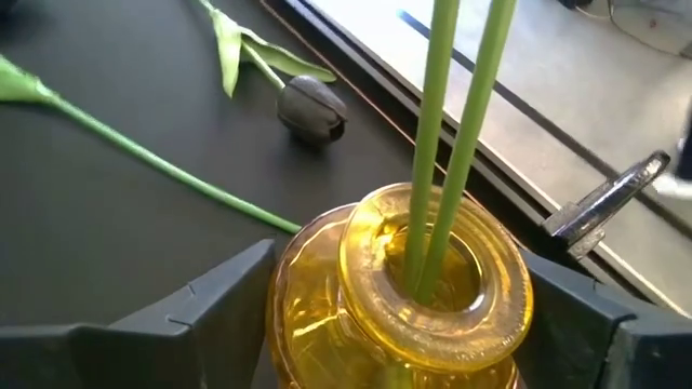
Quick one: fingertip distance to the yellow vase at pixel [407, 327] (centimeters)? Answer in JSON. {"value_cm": 4.1}
